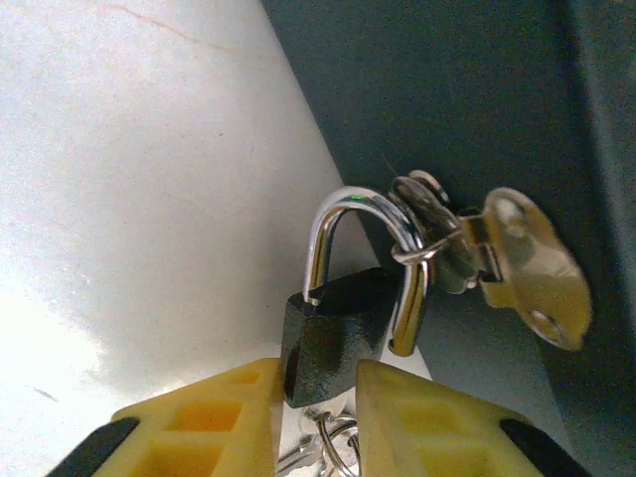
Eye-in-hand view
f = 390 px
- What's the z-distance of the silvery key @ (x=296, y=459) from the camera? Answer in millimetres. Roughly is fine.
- 120mm.
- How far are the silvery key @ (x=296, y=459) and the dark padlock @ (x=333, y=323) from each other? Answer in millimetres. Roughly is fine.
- 62mm.
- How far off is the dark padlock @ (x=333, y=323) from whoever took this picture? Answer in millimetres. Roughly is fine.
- 85mm.
